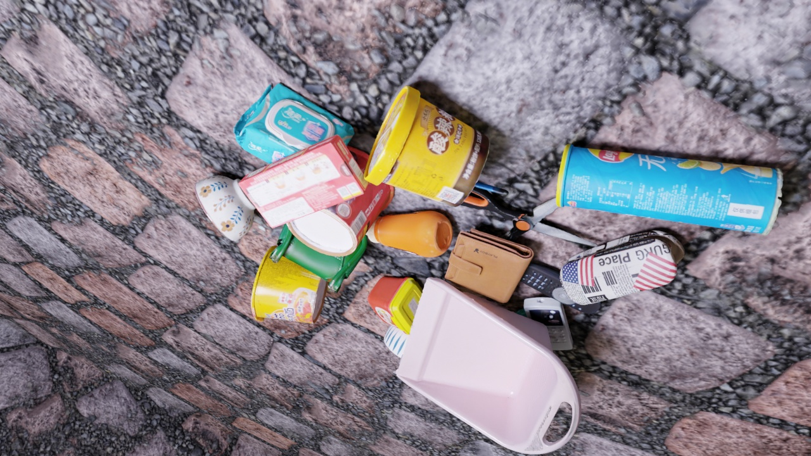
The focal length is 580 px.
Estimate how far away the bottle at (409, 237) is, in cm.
86.4
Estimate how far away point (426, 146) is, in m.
0.62
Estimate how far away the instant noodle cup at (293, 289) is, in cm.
106.3
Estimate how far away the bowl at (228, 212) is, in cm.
94.8
